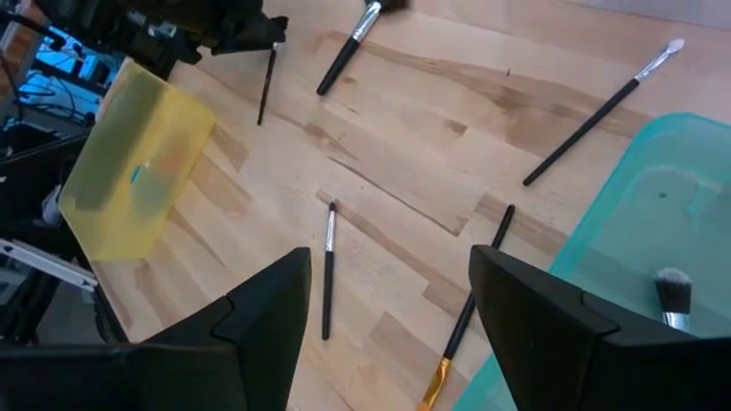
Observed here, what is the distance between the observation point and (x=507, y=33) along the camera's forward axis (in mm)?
327

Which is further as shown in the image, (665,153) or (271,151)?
(271,151)

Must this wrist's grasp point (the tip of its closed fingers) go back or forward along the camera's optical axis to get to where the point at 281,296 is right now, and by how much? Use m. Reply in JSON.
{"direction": "back", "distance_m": 0.033}

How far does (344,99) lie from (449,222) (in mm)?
184

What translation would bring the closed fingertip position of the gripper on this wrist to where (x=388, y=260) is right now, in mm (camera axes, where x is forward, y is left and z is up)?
(228, -13, -33)

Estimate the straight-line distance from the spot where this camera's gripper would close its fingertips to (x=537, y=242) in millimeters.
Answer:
207

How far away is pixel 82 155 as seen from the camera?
0.568m

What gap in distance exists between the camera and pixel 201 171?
513 millimetres

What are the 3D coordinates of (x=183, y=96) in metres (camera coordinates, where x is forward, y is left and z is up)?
(0.477, 0.232, 0.138)

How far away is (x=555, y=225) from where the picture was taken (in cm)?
27.4

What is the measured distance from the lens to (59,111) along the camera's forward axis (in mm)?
1475

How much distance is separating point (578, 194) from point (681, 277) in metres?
0.079

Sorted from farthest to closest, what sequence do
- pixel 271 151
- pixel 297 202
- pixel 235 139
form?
pixel 235 139, pixel 271 151, pixel 297 202

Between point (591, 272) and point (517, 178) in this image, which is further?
point (517, 178)

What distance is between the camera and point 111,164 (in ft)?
1.968

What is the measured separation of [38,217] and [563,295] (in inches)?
34.02

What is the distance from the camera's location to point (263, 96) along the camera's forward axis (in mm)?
477

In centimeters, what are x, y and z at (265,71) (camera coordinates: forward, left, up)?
(49.0, 12.9, 17.5)

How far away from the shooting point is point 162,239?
0.524 m

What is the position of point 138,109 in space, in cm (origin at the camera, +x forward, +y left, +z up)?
(59.6, 36.3, 15.3)

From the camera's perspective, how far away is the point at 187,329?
0.201 feet

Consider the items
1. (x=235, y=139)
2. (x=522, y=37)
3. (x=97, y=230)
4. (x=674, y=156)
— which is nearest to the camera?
(x=674, y=156)

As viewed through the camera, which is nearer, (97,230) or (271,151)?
(271,151)

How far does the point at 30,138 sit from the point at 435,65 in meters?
1.796

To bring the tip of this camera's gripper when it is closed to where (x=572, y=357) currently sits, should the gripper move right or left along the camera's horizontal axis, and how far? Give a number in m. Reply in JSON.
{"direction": "right", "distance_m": 0.027}

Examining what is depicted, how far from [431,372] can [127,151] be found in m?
0.587

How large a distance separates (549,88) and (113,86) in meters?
0.778
